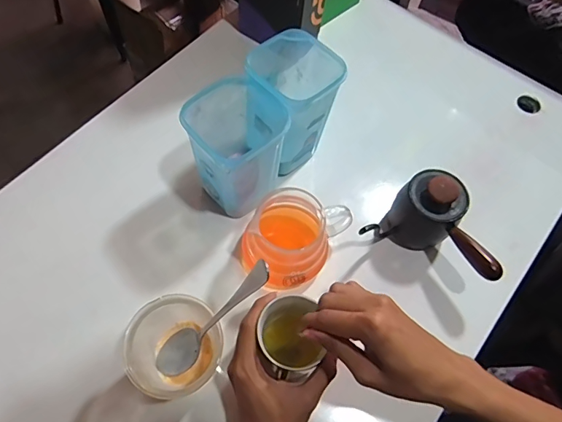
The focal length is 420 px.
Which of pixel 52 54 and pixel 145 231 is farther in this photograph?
pixel 52 54

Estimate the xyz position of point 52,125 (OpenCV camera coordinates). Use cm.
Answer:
(-95.1, -35.4, 173.0)

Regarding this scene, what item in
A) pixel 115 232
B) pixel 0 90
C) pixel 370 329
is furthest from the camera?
pixel 0 90

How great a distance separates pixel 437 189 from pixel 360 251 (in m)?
0.12

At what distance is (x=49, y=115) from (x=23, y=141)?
151mm

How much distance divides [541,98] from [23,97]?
183.3 cm

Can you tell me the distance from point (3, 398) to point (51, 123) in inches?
61.20

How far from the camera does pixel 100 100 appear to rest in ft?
5.87

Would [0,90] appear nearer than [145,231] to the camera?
No

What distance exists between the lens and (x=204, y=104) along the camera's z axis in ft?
1.52

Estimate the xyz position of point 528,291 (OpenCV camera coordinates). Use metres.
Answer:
(0.552, 0.181, 0.969)

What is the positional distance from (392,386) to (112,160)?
43.4cm

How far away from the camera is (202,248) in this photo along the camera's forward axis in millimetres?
525

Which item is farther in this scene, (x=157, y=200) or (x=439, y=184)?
(x=157, y=200)

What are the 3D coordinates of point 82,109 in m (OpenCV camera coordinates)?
(-0.844, -0.430, 1.774)

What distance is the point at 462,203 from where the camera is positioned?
0.49m

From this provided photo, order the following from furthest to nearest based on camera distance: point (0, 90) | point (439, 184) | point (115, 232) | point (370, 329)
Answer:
point (0, 90) > point (115, 232) > point (439, 184) > point (370, 329)

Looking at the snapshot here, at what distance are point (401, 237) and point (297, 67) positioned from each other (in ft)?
0.81

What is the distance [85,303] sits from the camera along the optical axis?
488mm

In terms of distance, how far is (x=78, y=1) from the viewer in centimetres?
169.6

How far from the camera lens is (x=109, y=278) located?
50.1 centimetres

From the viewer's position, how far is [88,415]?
43.6 centimetres

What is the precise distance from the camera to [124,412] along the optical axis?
437 millimetres
